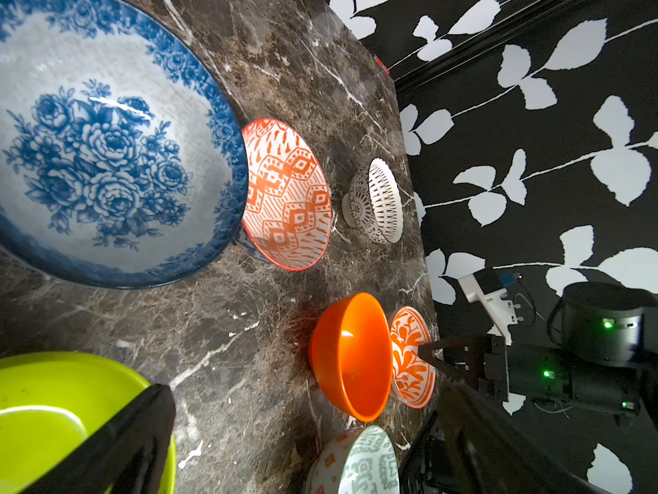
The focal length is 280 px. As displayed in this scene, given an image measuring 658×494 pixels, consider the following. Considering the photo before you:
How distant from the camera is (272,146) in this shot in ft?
0.788

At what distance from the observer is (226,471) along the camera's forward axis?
0.202 m

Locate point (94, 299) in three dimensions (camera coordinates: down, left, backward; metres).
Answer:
(0.029, 0.136, -0.150)

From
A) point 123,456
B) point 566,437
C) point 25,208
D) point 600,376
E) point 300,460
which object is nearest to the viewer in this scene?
point 123,456

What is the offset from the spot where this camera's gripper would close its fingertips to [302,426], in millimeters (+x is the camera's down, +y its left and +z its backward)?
(116, 19, -177)

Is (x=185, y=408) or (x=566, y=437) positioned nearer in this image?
(x=185, y=408)

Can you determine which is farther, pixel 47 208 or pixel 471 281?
pixel 471 281

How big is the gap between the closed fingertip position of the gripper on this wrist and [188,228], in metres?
0.112

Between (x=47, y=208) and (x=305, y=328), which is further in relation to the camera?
(x=305, y=328)

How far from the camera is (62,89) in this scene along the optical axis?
0.118m

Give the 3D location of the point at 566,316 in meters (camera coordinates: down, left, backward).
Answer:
(0.067, -0.243, -0.310)

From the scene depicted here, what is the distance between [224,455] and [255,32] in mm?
387

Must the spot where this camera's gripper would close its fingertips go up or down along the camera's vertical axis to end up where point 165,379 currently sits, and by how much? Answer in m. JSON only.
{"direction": "down", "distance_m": 0.034}

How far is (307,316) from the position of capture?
304 millimetres

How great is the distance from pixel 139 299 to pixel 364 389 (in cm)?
23.5

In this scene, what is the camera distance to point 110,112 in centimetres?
13.9

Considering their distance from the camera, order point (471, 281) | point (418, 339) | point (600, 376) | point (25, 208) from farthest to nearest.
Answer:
1. point (418, 339)
2. point (471, 281)
3. point (600, 376)
4. point (25, 208)

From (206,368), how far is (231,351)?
2.3 centimetres

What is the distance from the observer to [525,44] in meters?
0.667

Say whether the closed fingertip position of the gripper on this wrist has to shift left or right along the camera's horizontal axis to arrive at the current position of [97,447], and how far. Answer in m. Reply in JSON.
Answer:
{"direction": "left", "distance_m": 0.046}

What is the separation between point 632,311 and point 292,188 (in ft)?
1.077

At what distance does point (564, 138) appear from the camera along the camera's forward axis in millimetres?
640

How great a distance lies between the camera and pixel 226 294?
0.732ft

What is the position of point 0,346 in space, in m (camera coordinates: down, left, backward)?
(0.044, 0.155, -0.118)

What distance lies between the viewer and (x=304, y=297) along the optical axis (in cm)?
30.4

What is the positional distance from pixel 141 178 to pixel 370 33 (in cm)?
64.2

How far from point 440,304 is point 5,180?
0.826 metres
